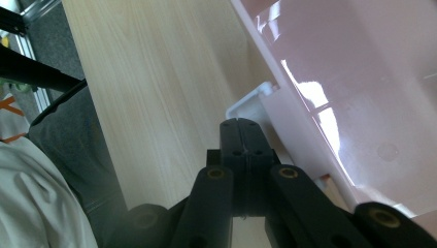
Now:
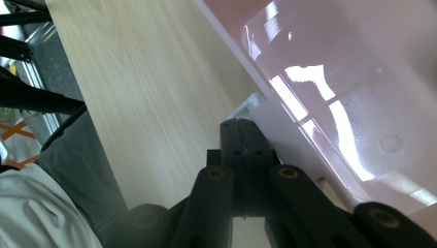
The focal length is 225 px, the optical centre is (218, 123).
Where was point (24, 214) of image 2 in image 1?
[15, 186]
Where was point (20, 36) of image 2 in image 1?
[15, 8]
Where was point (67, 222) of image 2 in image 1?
[58, 199]
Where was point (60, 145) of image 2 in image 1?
[54, 120]
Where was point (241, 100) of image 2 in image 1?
[248, 89]
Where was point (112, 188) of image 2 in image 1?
[106, 168]
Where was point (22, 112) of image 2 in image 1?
[11, 87]
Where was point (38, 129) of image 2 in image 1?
[27, 107]
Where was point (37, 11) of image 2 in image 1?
out of view
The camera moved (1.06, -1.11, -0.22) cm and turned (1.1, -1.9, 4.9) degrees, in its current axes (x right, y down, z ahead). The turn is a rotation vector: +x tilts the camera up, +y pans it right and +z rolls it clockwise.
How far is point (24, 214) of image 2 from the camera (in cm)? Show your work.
Same point in image 1: (15, 186)
Lens distortion: small
Without the rotation = (15, 186) rotated by (-1.1, 1.9, -4.9) degrees = (33, 205)
Disparity in x = 33 - 24 = 9 px, too small to triangulate
Depth by eye ≈ 31.1 cm
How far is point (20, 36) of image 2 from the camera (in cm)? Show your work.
Same point in image 1: (15, 8)
Lens distortion: small
Without the rotation = (15, 8) rotated by (-1.1, 1.9, -4.9) degrees = (21, 33)
Disparity in y = 33 - 36 = -3 px, too small to triangulate
Depth by eye ≈ 112.6 cm
